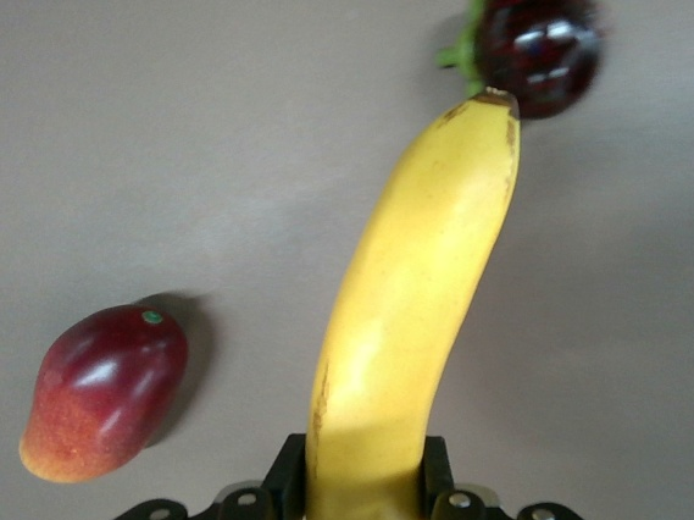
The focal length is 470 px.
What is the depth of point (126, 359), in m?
0.23
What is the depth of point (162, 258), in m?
0.27
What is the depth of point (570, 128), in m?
0.24
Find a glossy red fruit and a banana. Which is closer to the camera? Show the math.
Glossy red fruit: pixel (110, 375), depth ≈ 23.1 cm
Banana: pixel (412, 275), depth ≈ 12.6 cm
Depths: 12.6 < 23.1
Closer: banana
